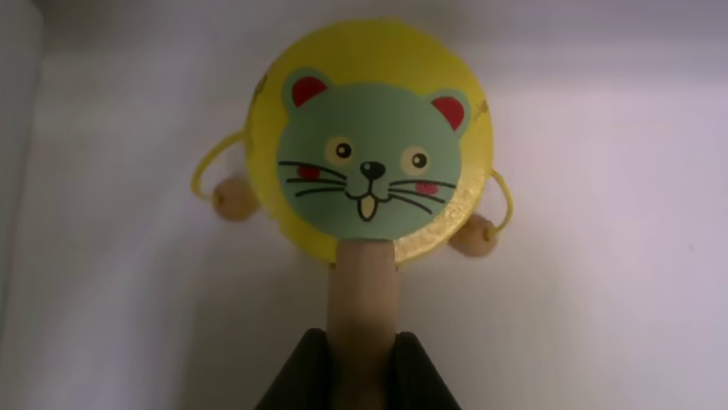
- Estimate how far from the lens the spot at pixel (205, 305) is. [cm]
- Maybe 11.3 cm.
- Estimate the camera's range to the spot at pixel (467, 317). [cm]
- About 11.9 cm.
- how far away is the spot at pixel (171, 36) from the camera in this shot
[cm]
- Maybe 13.9 cm.
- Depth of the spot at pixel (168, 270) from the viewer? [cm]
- Close to 11.5 cm.
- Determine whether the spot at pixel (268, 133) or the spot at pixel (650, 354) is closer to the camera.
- The spot at pixel (268, 133), by the look of it.
